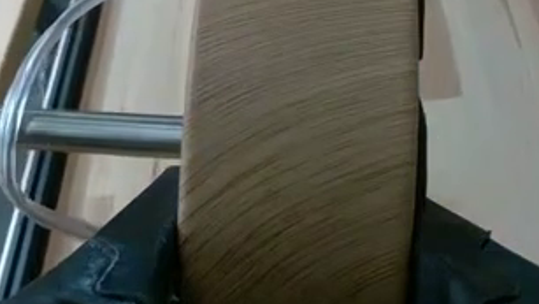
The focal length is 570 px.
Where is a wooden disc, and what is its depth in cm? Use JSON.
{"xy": [299, 181], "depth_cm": 7.7}
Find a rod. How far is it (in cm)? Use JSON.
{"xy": [72, 132], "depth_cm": 15.1}
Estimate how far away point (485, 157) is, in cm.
35.4
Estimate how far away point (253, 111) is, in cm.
7.9
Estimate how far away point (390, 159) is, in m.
0.077
